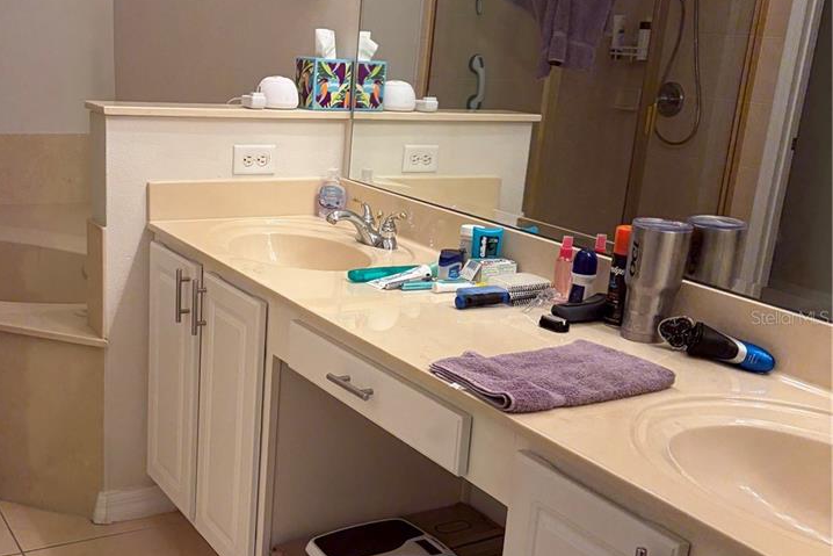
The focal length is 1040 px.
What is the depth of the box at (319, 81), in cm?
282.9
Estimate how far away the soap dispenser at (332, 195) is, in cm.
274.9
